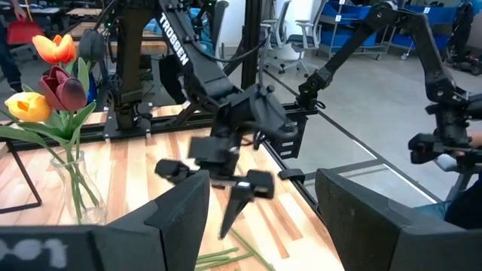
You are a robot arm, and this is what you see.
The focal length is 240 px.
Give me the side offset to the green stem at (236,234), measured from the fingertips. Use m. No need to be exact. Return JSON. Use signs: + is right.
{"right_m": -0.02}

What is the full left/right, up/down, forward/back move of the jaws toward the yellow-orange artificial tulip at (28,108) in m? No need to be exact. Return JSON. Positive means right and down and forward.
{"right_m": -0.21, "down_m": 0.00, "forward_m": 0.13}

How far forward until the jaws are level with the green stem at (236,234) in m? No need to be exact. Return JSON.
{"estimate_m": 0.26}

